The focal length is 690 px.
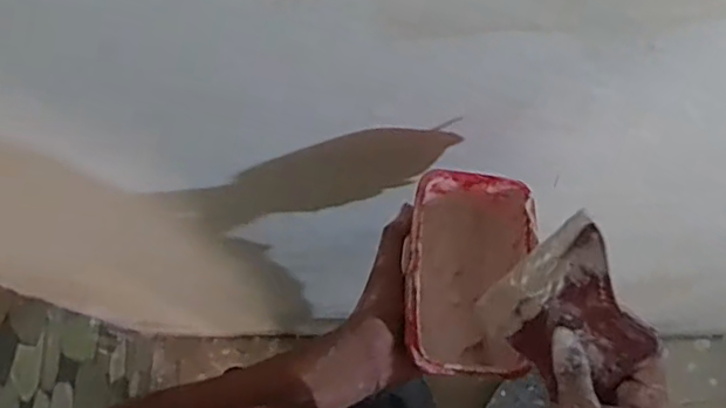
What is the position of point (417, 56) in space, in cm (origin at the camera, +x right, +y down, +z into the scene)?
(3.8, -10.2, 48.1)

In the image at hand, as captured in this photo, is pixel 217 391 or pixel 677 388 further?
pixel 677 388

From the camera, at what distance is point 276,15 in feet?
1.359

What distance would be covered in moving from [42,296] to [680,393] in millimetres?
1804

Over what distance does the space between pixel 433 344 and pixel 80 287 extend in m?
1.069

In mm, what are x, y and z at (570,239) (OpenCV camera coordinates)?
(148, 25, 491)

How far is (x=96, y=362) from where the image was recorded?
168.0 centimetres

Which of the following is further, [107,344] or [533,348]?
[107,344]

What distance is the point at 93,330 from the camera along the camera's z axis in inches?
65.74

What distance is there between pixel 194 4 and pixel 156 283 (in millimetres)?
1223

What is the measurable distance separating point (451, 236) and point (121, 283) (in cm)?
107.4

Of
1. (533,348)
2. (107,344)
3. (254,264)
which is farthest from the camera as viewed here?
(107,344)

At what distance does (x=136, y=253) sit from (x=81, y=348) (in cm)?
30.8

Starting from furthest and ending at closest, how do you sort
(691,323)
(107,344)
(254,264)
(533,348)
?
1. (691,323)
2. (107,344)
3. (254,264)
4. (533,348)

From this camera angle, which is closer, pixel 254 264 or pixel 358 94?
pixel 358 94

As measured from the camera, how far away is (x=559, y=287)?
0.496 metres

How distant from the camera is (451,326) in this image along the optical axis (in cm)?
59.4

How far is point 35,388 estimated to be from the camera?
1.395 meters

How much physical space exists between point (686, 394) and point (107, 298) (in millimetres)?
1701

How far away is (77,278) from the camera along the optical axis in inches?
56.16

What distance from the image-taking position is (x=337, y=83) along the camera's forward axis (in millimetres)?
519

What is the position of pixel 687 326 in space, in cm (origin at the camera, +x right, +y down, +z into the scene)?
(98.8, 37.2, 210.3)

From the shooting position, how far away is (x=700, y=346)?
2182mm
